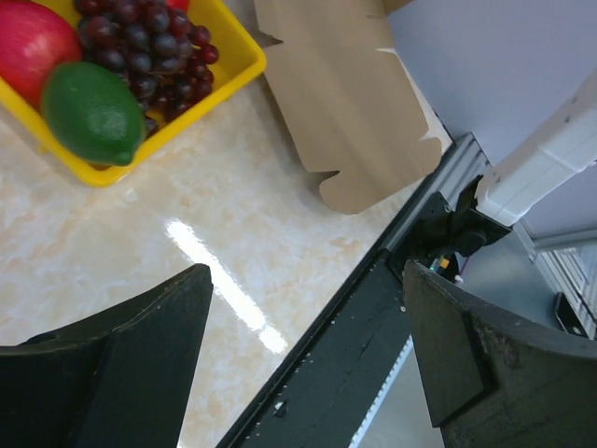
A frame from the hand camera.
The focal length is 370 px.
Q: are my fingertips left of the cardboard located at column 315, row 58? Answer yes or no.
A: yes
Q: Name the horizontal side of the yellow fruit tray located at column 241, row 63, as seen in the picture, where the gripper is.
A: right
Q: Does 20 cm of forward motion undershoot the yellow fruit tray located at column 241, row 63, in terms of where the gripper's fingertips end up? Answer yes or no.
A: yes
